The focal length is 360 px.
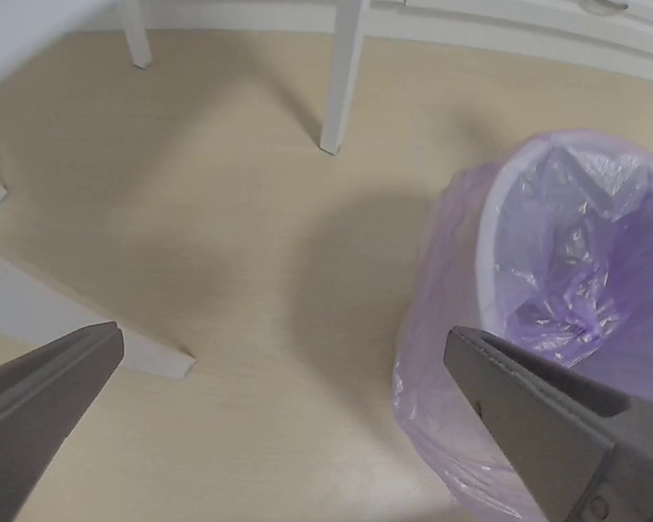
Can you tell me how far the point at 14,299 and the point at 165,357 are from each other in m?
0.19

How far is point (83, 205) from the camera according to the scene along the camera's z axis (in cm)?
40.6

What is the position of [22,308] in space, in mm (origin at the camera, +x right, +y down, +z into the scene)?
(-111, 25, 109)

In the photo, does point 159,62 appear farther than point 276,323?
Yes

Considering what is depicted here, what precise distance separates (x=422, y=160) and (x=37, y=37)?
1.612 feet

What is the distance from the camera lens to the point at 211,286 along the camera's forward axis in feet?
1.30

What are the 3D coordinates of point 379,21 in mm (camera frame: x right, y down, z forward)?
(108, -422, 551)

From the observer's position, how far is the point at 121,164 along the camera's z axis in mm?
436

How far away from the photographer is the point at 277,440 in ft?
1.15

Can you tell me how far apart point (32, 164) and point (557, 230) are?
64.9 centimetres

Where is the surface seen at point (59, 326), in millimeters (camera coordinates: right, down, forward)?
(-115, 36, 136)

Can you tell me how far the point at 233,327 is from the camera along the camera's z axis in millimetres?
385

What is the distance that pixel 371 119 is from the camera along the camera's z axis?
51.0 cm

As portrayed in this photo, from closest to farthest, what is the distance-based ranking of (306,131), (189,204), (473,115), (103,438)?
(103,438)
(189,204)
(306,131)
(473,115)

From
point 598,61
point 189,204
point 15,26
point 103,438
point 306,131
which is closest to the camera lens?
point 15,26

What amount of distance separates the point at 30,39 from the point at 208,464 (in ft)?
1.25

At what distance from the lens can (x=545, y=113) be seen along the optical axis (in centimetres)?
55.7

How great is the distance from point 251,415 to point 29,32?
36.7 cm

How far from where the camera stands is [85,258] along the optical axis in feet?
1.26

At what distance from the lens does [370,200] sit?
0.46 meters

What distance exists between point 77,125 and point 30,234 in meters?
0.19

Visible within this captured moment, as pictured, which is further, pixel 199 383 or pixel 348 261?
pixel 348 261
